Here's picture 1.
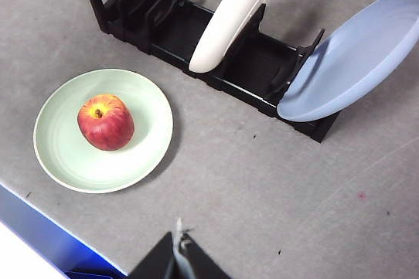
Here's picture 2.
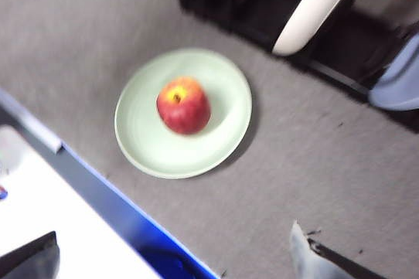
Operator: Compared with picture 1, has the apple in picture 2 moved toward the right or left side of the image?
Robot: right
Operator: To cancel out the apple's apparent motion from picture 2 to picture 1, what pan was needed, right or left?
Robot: left
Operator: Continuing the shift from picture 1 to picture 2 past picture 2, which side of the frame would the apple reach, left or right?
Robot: right
